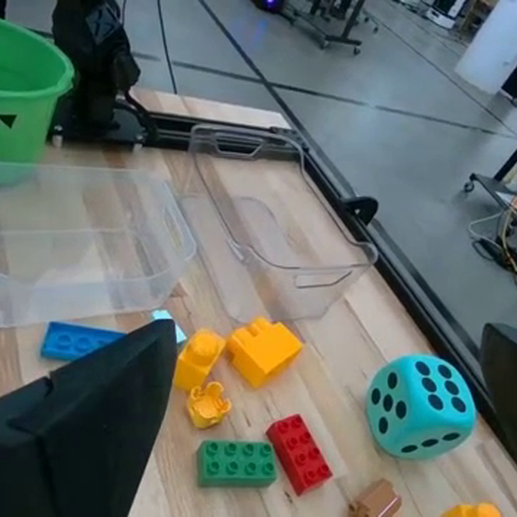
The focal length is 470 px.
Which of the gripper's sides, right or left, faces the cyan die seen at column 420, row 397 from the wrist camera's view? Right
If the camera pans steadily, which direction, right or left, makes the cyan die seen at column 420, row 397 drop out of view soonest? Left
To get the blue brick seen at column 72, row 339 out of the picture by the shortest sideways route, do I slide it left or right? Left
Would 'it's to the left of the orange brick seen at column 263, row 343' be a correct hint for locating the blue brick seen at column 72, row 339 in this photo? Yes
